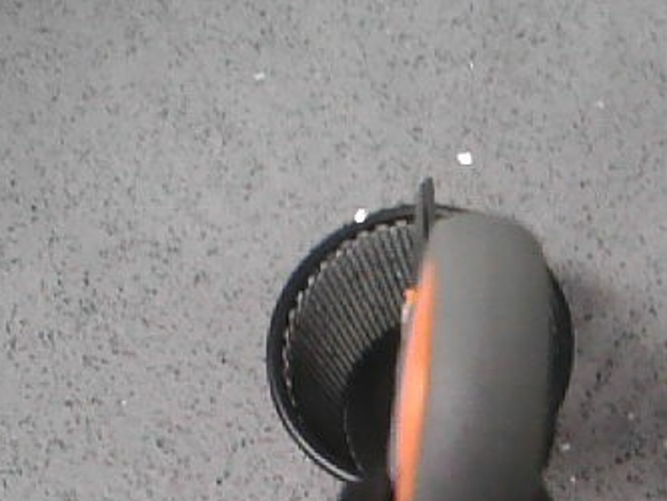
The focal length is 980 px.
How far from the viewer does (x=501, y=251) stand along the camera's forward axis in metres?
0.086

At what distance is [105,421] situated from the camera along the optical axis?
0.388 meters

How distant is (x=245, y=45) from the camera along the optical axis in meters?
0.447

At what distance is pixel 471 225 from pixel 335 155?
33.0 centimetres

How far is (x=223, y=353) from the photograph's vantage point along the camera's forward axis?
0.390 meters

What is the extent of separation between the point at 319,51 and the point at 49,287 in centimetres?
15.2

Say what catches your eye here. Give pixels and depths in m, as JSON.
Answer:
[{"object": "scissors", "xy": [475, 375], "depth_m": 0.078}]

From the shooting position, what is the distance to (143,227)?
41.9cm

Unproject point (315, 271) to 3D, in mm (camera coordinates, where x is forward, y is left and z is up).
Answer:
(296, 5, -6)

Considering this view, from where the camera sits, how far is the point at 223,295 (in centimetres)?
40.0

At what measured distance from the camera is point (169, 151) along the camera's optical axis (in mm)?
432

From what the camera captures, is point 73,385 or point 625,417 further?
point 73,385

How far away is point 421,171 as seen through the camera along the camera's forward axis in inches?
15.99

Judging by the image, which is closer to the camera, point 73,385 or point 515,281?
point 515,281

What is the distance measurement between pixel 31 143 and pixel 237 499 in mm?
185

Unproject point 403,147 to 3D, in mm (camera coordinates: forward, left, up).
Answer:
(412, -29, 43)

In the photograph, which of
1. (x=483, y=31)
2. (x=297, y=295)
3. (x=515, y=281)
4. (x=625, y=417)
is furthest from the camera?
(x=483, y=31)

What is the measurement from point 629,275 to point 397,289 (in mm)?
96
